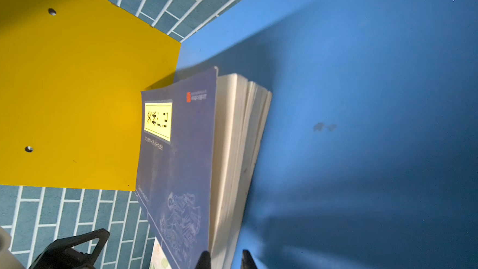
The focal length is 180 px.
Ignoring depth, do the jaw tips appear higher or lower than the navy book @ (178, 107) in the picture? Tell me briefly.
In the picture, the jaw tips appear lower than the navy book @ (178, 107).

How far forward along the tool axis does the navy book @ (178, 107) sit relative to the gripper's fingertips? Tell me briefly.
Something like 7.7 centimetres.

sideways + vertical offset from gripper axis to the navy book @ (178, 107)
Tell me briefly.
Move 3.0 centimetres left and 5.5 centimetres up.

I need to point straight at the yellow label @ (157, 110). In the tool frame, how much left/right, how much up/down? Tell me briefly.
Move the gripper 6.1 centimetres left and 4.3 centimetres up.

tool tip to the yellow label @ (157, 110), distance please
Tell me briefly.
Estimated at 13.9 centimetres.

